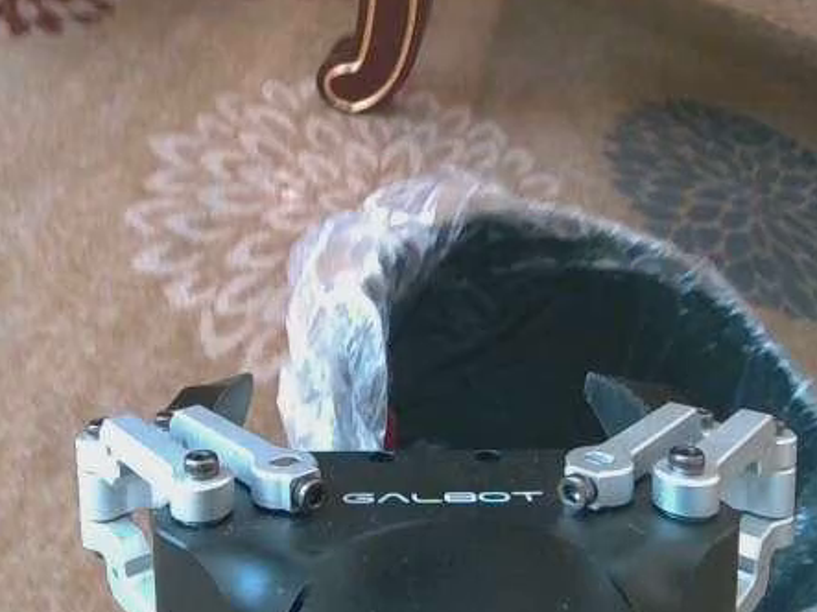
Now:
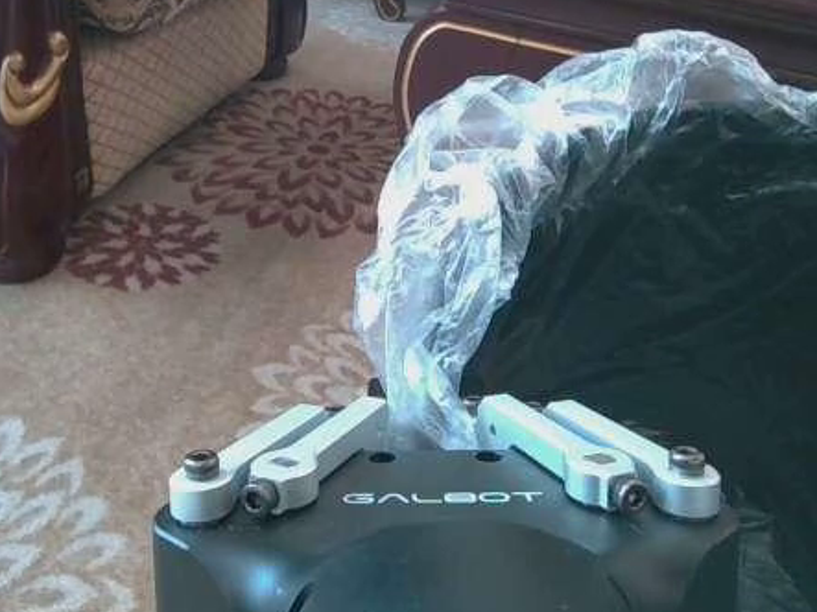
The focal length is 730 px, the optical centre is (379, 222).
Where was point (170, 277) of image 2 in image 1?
[50, 24]
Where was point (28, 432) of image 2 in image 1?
out of view
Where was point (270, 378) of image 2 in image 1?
[170, 150]
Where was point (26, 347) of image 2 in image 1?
out of view
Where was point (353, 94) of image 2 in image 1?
out of view
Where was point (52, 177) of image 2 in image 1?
out of view
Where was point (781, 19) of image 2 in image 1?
out of view
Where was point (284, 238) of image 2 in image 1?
out of view
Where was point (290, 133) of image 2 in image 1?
out of view
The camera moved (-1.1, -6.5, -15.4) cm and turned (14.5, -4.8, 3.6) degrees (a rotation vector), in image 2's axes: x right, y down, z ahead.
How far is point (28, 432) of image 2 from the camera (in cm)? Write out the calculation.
In image 1: out of view, so can't triangulate
Estimated depth ≈ 76.0 cm
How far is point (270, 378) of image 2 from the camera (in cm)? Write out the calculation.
In image 1: (170, 150)
Lens distortion: small
Without the rotation = (170, 150) rotated by (-14.5, 4.8, -3.6) degrees = (235, 347)
Shift in x = 235 - 270 = -35 px
Pixels from centre = 235 - 379 = -144 px
Depth = (focal length × move right - pixels from centre × move ahead) / shift = (730 × (-1.1) - (-144) × (-15.4)) / (-35) = (-803 - 2217.6) / (-35) = -3020.6 / (-35) = 86.3 cm
